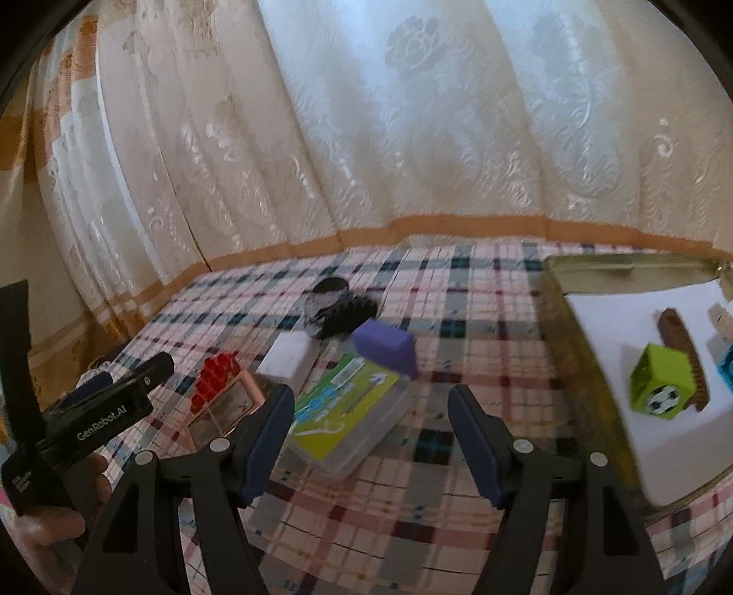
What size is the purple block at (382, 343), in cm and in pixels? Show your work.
Actual size ≈ 4.4 cm
Endpoints: (353, 332), (415, 357)
Size in the image = √((415 − 353)² + (357 − 332)²) = 67 px
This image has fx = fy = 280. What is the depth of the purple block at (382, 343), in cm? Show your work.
Depth = focal length × actual size ÷ size in the image = 280 × 4.4 ÷ 67 = 18.4 cm
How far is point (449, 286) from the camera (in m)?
0.273
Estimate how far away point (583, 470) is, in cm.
5.5
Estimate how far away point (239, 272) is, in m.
0.467
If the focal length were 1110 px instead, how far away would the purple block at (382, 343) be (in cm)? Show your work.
Depth = focal length × actual size ÷ size in the image = 1110 × 4.4 ÷ 67 = 72.9 cm
